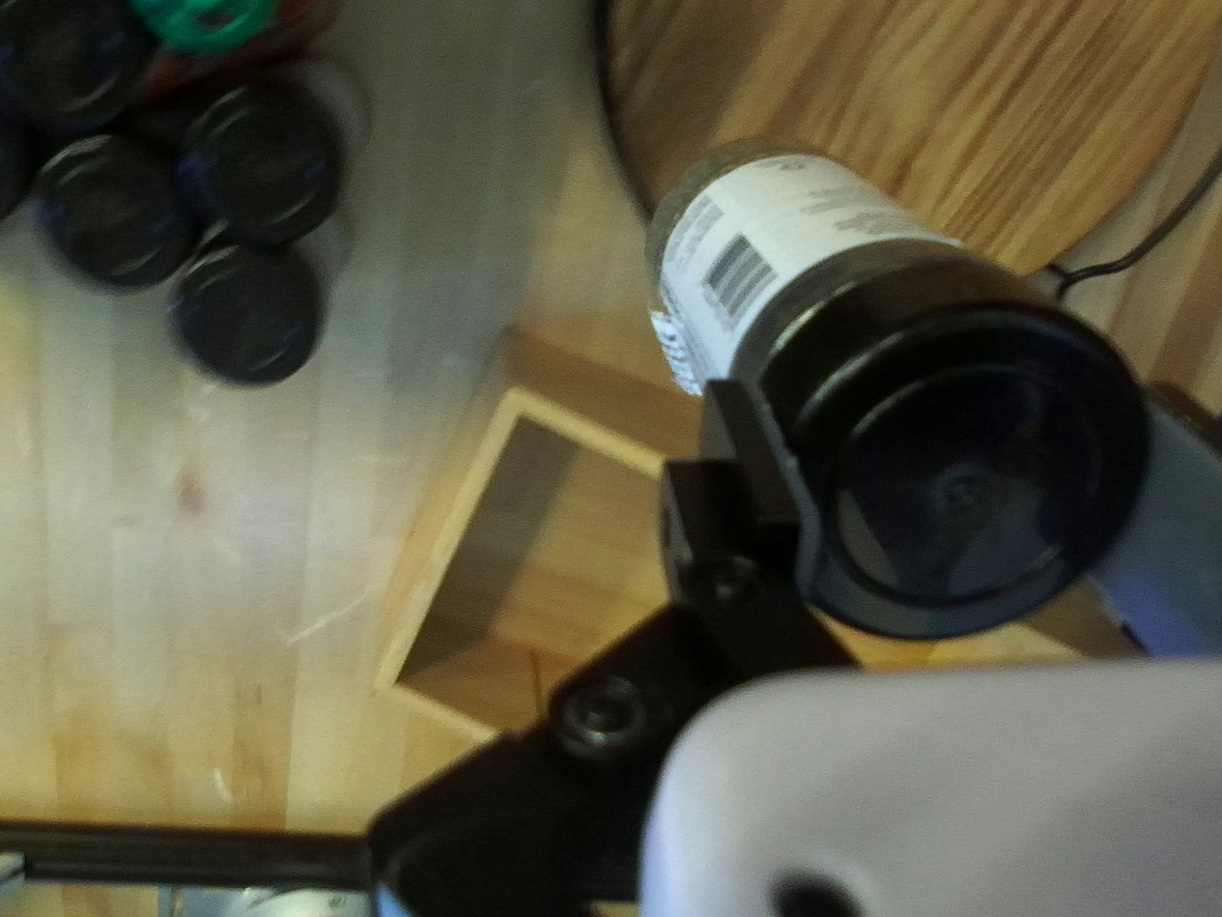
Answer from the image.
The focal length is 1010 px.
How much is the width of the smaller black-lidded jar at (120, 226) (centimeters)? -> 4.0 centimetres
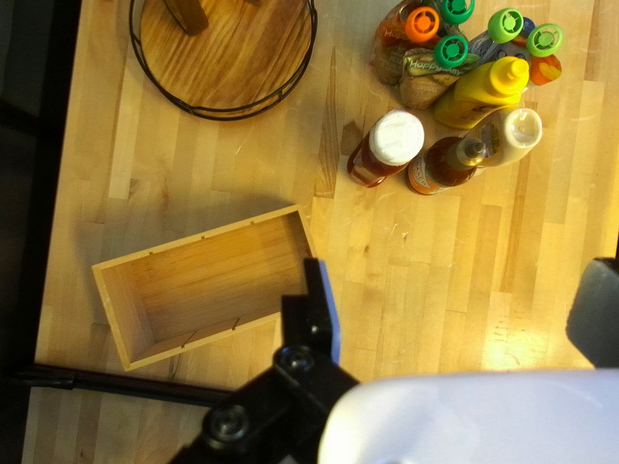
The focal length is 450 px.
How much is the width of the yellow squeeze bottle at (488, 89) (centimeters)? -> 5.3 centimetres
